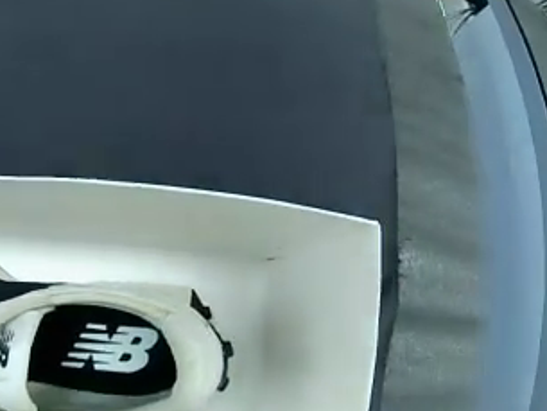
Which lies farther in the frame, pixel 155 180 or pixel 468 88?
pixel 468 88

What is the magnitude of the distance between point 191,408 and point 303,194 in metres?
0.20

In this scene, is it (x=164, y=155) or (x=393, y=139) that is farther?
(x=393, y=139)

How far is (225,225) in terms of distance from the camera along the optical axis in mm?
184

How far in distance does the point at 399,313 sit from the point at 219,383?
19.9cm

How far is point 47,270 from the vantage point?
231 mm

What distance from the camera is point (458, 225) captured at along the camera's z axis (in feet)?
1.19

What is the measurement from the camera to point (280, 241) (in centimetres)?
21.3

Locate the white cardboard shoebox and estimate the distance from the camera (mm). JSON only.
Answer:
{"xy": [67, 191], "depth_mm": 132}

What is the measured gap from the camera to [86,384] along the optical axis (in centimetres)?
18.5

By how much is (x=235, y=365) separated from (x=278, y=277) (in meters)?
0.07

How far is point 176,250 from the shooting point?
0.26 m

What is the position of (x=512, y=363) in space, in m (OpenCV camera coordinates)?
(0.337, 0.180, 0.410)

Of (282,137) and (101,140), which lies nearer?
(101,140)

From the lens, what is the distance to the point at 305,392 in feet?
0.62

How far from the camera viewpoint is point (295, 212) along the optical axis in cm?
15.0

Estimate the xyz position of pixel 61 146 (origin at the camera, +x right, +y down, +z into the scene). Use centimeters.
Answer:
(-15.7, -5.3, 25.8)

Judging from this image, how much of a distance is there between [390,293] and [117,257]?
225mm

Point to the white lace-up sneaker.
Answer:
(38, 347)
